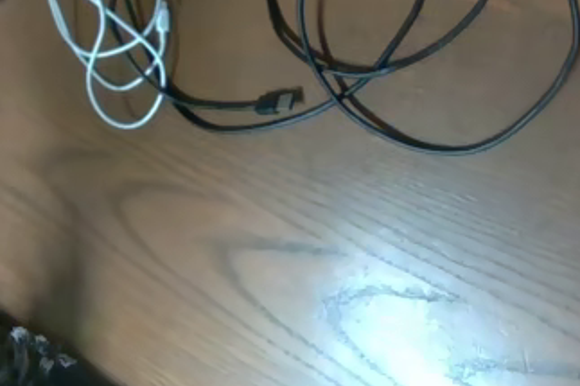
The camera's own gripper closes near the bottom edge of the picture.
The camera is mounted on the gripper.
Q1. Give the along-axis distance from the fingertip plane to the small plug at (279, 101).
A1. roughly 32.3 centimeters

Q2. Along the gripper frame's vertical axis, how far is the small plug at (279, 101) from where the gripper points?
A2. down by 6.2 centimeters

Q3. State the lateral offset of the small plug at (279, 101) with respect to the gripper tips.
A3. left by 1.9 centimeters

